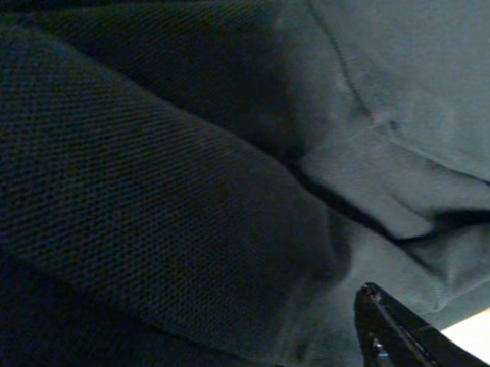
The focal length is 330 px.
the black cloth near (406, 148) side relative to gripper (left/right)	right
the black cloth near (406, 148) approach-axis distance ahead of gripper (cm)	8
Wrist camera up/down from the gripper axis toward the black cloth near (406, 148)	up
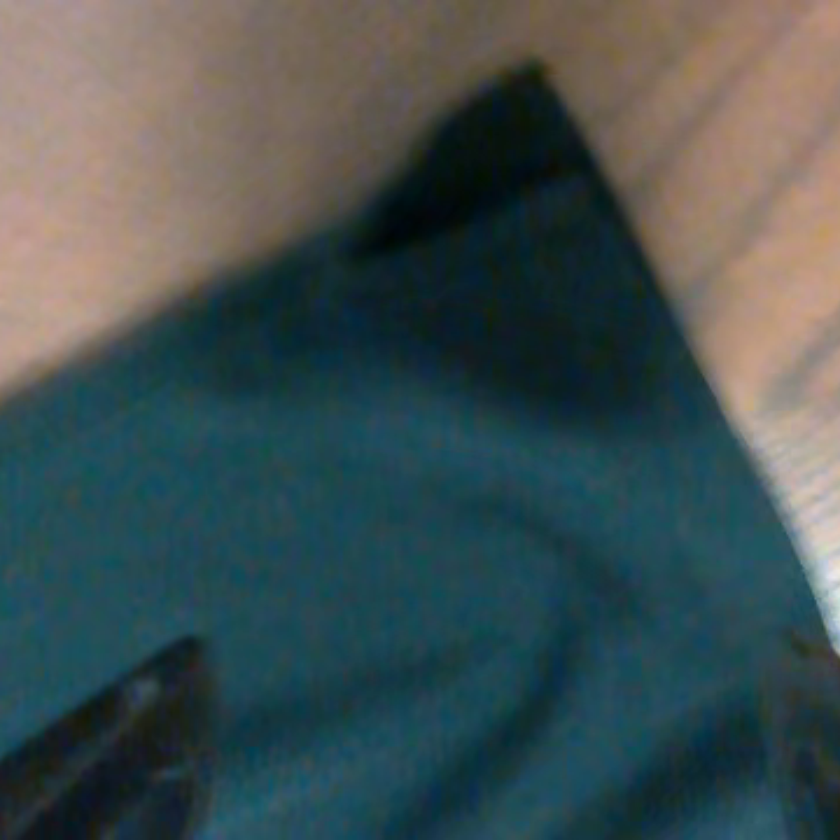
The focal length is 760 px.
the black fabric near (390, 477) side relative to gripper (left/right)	left
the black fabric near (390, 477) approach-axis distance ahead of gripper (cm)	6
